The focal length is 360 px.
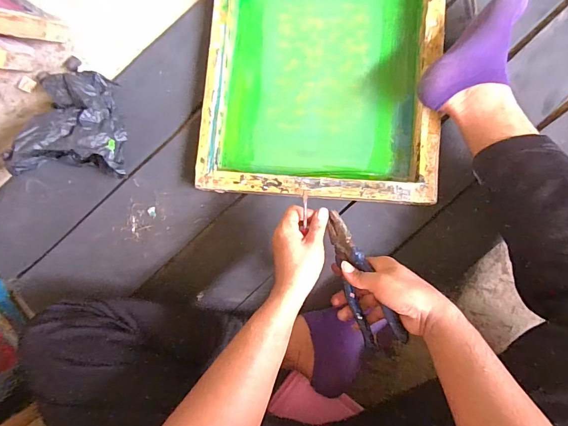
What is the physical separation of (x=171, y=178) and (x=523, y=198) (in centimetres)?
57.7

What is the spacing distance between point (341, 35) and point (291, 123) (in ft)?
0.62

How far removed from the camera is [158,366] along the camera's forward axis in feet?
1.85

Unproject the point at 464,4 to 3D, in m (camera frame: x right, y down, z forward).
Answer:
(0.329, -0.380, 0.658)

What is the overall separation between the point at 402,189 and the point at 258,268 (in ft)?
0.95

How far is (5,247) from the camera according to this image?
2.213 feet

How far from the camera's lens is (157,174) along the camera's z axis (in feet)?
2.22

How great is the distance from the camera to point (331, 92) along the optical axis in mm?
679

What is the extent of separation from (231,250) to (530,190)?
486mm

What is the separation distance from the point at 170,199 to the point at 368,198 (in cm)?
36.0

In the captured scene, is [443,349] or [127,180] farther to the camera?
[127,180]

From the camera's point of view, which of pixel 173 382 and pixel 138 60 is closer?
pixel 173 382

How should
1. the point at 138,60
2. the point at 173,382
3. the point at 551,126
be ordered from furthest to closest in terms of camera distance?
the point at 138,60
the point at 551,126
the point at 173,382

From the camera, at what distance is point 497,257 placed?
0.61 metres

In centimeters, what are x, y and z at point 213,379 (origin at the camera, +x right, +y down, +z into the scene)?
(-8.1, 19.0, 40.8)

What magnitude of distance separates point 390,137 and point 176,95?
43.7 centimetres

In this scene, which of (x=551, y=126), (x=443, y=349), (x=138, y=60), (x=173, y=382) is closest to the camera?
(x=443, y=349)

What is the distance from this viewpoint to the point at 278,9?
688 millimetres

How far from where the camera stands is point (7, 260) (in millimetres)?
672

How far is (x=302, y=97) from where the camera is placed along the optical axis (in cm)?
68.2

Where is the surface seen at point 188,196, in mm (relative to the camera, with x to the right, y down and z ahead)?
(-181, -32, 672)

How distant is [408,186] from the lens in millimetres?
596
